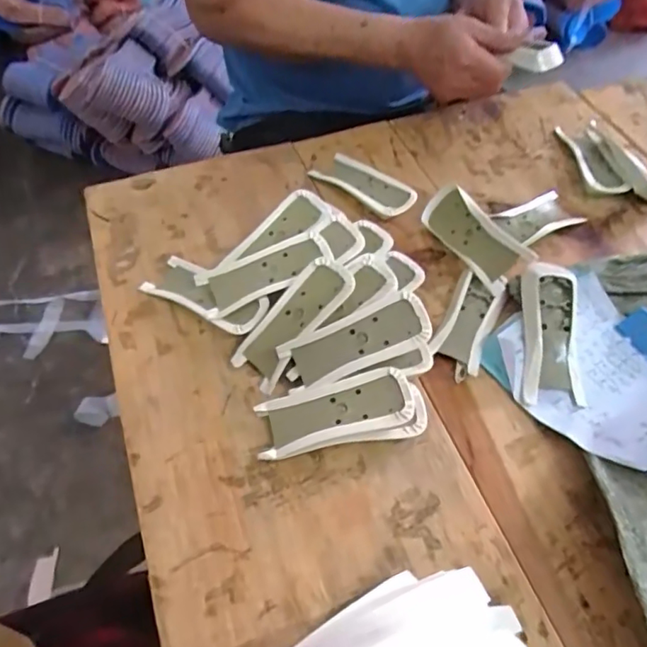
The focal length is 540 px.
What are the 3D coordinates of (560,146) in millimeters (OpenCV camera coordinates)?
(275, -205, 623)

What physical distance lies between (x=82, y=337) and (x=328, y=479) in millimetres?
1069

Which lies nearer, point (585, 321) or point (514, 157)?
point (585, 321)

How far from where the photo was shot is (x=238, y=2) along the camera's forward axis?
2.115ft

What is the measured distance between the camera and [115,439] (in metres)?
1.180

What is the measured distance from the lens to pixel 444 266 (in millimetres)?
519

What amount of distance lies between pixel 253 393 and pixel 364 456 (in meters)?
0.101

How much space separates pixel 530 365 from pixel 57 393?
3.606ft

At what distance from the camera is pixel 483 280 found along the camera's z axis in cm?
48.3

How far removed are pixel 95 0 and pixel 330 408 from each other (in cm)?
232.3

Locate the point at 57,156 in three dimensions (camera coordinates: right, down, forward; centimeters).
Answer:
(-82.4, -51.7, 166.5)

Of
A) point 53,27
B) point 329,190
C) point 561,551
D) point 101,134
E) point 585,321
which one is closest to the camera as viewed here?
point 561,551

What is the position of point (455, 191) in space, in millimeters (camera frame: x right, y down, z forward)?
(130, -130, 529)

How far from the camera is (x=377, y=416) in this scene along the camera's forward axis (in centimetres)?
39.9

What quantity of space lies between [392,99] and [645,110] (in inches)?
13.30

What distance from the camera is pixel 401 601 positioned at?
0.337 meters

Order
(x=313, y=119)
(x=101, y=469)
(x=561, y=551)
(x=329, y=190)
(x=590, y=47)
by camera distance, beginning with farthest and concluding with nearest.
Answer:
(x=590, y=47) > (x=101, y=469) > (x=313, y=119) > (x=329, y=190) > (x=561, y=551)

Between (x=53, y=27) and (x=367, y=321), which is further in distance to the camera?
(x=53, y=27)

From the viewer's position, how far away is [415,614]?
1.094 ft

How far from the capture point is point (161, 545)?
1.191 ft

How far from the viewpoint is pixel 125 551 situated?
1.537 ft

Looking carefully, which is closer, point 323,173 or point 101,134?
point 323,173

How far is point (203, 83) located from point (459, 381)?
4.814 feet
